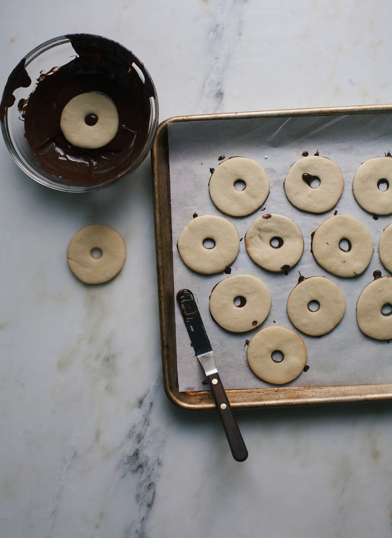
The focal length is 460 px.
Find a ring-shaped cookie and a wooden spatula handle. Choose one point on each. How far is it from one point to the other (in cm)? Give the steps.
Ring-shaped cookie: at (334, 251), depth: about 54.6 cm
Wooden spatula handle: at (227, 418), depth: about 50.2 cm
Difference in the image plane: about 22.4 cm
Depth difference = 54.6 - 50.2 = 4.4 cm
Distance = sqrt(difference in the image plane^2 + depth difference^2) = sqrt(22.4^2 + 4.4^2) = 22.8 cm
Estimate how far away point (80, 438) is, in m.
0.554
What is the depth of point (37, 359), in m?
0.560
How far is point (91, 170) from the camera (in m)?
0.536
